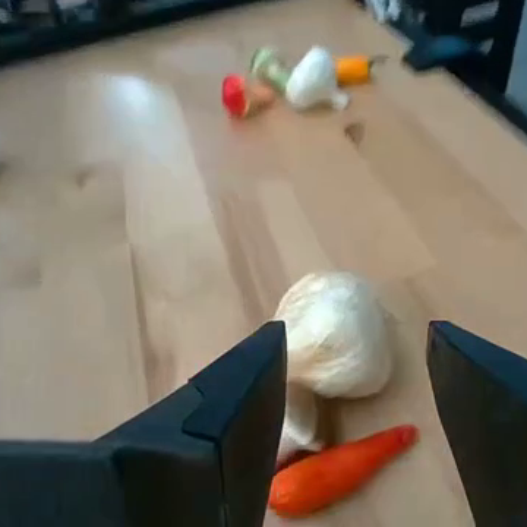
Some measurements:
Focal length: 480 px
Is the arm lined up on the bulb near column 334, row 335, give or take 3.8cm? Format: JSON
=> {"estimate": true}
